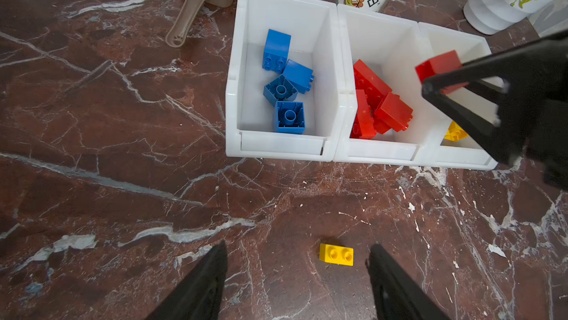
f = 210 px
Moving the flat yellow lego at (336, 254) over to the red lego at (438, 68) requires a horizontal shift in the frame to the right.
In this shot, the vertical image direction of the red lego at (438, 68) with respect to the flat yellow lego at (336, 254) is up.
